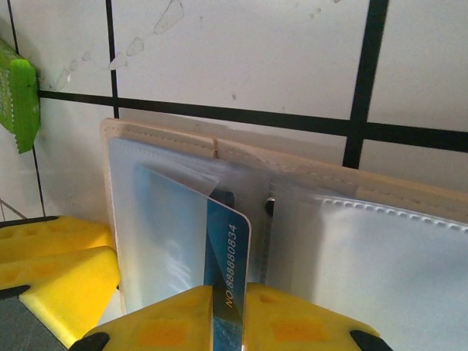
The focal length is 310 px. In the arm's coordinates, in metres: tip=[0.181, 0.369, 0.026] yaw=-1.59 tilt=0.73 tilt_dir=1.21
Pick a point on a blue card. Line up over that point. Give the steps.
Blue card: at (232, 255)
Where the gripper would land: (227, 300)
Offset right in the picture: about 0.006 m
Offset up in the picture: about 0.019 m
Picture right, in the arm's axes = (cos(yaw), sin(yaw)) = (cos(-1.59), sin(-1.59)) = (-0.019, -1.000)
Picture up, in the arm's axes = (-sin(yaw), cos(yaw)) = (1.000, -0.019)
Move = offset right * picture right + offset up * picture up = 0.006 * (-0.019, -1.000) + 0.019 * (1.000, -0.019) = (0.019, -0.006) m
Target = tip + move = (0.181, 0.369) + (0.019, -0.006) = (0.200, 0.363) m
Distance to move = sqrt(0.019^2 + (-0.006)^2) = 0.01992 m
Lined up before moving (within 0.02 m)? 0.01992 < 0.02, so yes
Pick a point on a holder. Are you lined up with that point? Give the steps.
Holder: at (298, 163)
Where the gripper would land: (227, 300)
Offset right in the picture: about 0.015 m
Offset up in the picture: about 0.042 m
Picture right, in the arm's axes = (cos(yaw), sin(yaw)) = (cos(-1.59), sin(-1.59)) = (-0.019, -1.000)
Picture up, in the arm's axes = (-sin(yaw), cos(yaw)) = (1.000, -0.019)
Move = offset right * picture right + offset up * picture up = 0.015 * (-0.019, -1.000) + 0.042 * (1.000, -0.019) = (0.042, -0.016) m
Target = tip + move = (0.181, 0.369) + (0.042, -0.016) = (0.223, 0.353) m
Distance to move = sqrt(0.042^2 + (-0.016)^2) = 0.045 m
Lined up (within 0.02 m)? 0.045 >= 0.02, so no
